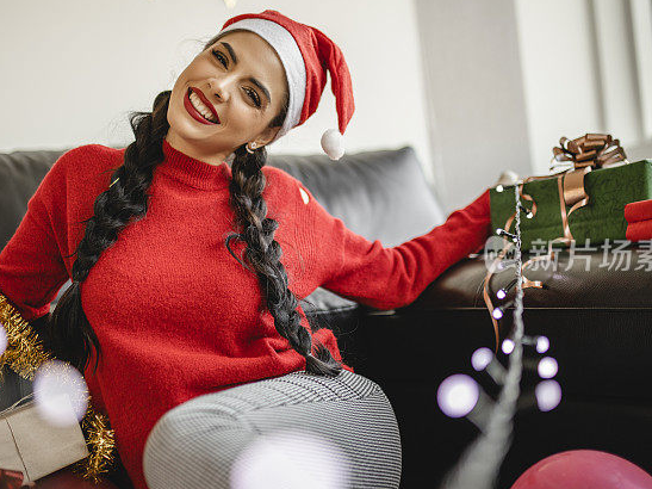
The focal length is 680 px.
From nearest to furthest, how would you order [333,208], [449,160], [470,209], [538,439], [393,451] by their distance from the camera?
1. [393,451]
2. [538,439]
3. [470,209]
4. [333,208]
5. [449,160]

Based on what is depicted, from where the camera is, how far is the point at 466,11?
8.19ft

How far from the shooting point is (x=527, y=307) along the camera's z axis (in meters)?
1.19

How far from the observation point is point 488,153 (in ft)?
8.28

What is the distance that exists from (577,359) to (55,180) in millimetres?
930

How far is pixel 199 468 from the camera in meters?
0.74

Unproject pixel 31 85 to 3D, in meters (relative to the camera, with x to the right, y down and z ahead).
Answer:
(-0.81, -0.44, 1.82)

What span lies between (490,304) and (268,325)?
40 cm

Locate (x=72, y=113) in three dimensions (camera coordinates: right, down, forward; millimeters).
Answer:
(-720, -371, 1878)

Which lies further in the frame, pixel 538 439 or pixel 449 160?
pixel 449 160

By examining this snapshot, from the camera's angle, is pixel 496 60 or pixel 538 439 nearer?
pixel 538 439

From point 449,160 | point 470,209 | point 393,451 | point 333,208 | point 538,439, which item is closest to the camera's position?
point 393,451

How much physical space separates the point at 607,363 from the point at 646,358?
0.19 ft

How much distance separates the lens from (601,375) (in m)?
1.11

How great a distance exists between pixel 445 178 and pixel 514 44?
538 millimetres

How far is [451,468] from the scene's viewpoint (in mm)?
1315

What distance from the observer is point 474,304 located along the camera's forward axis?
4.11 feet

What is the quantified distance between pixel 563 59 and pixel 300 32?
5.45ft

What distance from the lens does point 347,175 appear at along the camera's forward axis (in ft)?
6.17

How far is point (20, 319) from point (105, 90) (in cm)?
100

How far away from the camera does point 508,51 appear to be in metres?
2.52

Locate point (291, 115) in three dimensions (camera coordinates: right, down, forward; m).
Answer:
(-0.06, -0.23, 1.19)

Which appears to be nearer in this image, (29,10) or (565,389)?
(565,389)
